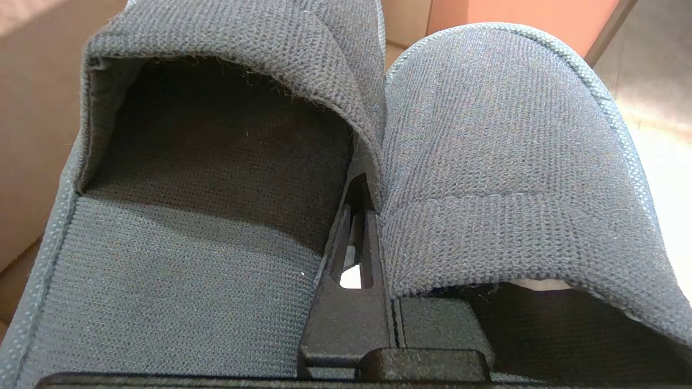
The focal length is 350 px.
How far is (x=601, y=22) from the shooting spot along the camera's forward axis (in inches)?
32.93

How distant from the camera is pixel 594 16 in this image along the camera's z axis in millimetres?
832

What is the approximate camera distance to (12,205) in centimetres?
70.9

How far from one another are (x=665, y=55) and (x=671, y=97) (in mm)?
197

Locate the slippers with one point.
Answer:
(346, 162)

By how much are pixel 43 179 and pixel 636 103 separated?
150.0 centimetres

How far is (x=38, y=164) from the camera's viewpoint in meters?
0.725

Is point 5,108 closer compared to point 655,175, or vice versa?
point 5,108

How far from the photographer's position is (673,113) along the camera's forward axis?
0.947 m

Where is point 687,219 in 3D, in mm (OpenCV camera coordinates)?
(770, 47, 783)

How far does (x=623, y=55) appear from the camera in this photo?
1081 millimetres

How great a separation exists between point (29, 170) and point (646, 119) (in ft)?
4.894

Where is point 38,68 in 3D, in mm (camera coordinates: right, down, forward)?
(-589, -247, 661)

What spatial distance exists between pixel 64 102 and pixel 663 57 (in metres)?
1.623

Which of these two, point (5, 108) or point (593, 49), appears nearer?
point (5, 108)

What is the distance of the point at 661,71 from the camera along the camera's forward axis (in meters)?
1.039

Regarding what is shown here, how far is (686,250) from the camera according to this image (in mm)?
744
